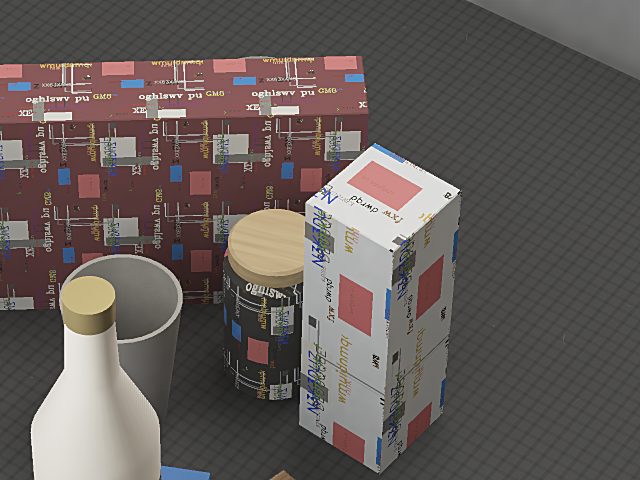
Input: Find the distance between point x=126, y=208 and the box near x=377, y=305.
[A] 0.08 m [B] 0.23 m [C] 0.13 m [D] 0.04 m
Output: B
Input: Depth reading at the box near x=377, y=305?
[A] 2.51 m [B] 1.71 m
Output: B
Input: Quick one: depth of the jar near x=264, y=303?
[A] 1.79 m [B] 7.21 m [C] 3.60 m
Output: A
